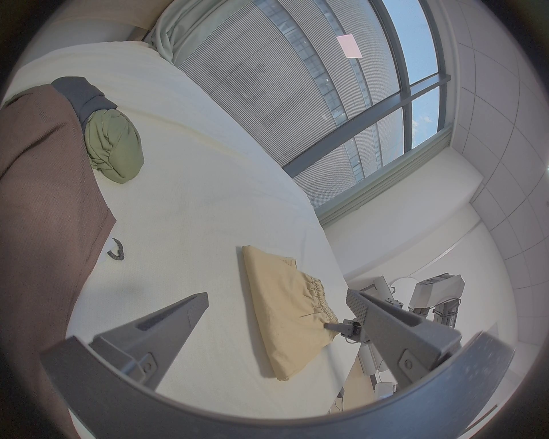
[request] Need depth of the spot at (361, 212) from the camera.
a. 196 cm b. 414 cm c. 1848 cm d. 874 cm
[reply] a
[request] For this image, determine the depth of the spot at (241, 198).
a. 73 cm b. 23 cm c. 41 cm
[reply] c
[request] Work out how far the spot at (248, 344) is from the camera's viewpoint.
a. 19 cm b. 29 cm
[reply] a
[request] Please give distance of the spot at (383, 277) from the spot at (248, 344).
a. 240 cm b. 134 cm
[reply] a
